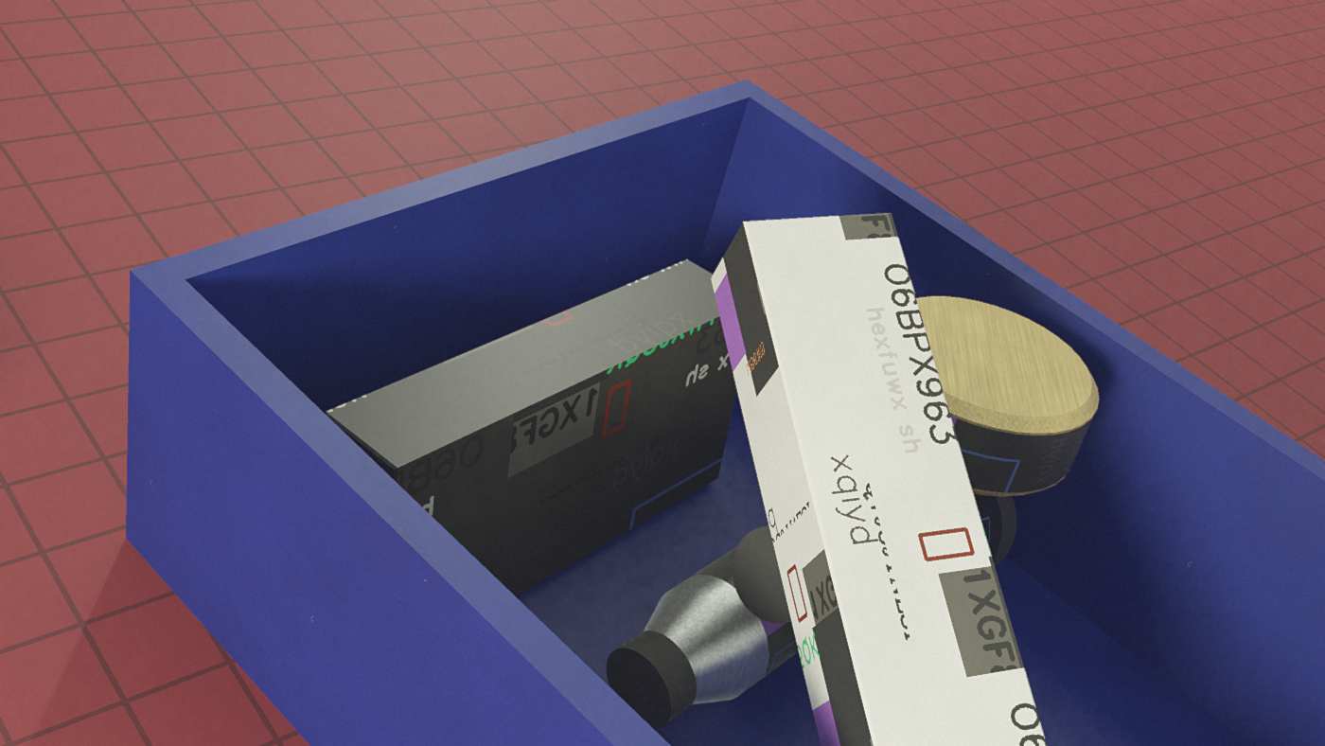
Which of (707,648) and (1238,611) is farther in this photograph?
(1238,611)

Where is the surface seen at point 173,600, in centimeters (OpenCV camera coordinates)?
(-16.9, 7.9, 50.6)

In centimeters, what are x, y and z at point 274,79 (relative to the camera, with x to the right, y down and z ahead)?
(-20.8, -15.7, 78.2)

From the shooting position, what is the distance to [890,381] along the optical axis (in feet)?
1.396

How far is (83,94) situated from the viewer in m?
0.729

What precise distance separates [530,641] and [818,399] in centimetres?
10.8

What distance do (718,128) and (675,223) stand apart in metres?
0.048

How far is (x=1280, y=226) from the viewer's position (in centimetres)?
93.7

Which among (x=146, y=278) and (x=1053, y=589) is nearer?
(x=146, y=278)

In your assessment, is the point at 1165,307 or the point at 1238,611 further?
the point at 1165,307

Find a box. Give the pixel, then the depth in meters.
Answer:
[561, 425], 0.503 meters

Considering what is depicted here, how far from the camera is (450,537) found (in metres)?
0.395

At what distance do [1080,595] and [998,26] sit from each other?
1.950ft

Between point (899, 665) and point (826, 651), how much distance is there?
23mm

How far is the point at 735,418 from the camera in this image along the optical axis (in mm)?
651

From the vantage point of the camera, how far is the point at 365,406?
0.470 metres

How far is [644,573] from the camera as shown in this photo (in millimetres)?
565

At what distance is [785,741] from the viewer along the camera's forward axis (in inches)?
20.42
